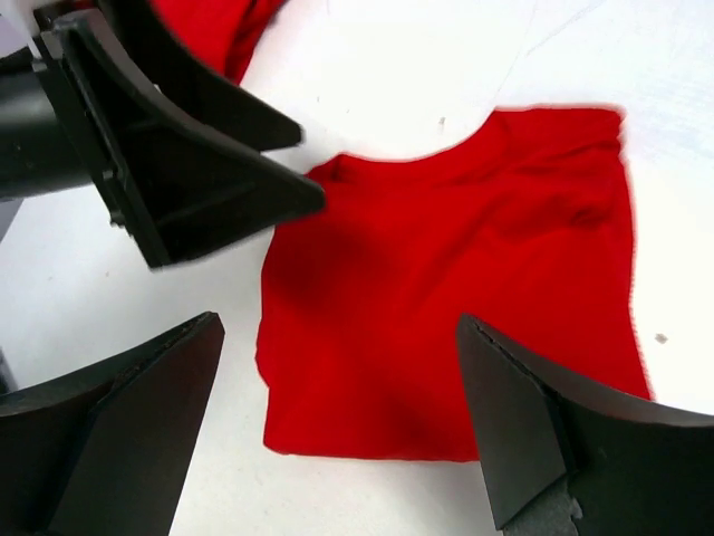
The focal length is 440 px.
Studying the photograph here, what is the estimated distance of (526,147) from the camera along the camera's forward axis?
0.294 meters

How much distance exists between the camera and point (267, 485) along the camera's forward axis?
1.167 feet

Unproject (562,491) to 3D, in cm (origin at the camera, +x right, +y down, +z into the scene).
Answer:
(3.5, 3.7, 7.4)

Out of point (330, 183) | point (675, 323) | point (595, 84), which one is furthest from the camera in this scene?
point (330, 183)

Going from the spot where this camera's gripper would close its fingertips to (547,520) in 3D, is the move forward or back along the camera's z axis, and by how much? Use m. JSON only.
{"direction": "back", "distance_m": 0.068}

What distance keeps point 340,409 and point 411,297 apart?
9.5 cm

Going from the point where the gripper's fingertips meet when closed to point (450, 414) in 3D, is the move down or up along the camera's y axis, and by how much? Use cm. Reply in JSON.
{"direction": "down", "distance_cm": 6.8}

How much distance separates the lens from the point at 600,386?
0.087 meters

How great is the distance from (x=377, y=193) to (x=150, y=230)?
0.623 ft

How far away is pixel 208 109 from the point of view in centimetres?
26.8

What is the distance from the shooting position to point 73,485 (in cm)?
7.1

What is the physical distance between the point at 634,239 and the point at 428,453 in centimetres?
17.8

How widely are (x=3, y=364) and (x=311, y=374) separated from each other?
20.02 inches

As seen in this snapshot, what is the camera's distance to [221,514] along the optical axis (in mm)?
372

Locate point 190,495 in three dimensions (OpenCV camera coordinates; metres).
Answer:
(-0.151, 0.199, 0.392)

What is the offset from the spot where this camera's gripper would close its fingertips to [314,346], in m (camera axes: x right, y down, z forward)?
(-0.026, 0.038, 0.181)

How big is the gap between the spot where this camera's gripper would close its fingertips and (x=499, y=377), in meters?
0.060

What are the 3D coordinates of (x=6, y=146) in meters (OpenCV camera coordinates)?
(-0.154, -0.056, 0.189)

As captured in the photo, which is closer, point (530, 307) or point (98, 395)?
point (98, 395)

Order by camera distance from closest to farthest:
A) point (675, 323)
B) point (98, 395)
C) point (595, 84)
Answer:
1. point (98, 395)
2. point (675, 323)
3. point (595, 84)

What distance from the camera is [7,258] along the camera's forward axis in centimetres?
62.7

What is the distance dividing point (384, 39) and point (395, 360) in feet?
0.895

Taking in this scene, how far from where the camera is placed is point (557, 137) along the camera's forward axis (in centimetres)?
28.4

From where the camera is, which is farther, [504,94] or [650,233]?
[504,94]

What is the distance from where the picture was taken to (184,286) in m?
0.439

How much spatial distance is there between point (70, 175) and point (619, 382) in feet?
0.969

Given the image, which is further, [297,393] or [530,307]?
[297,393]
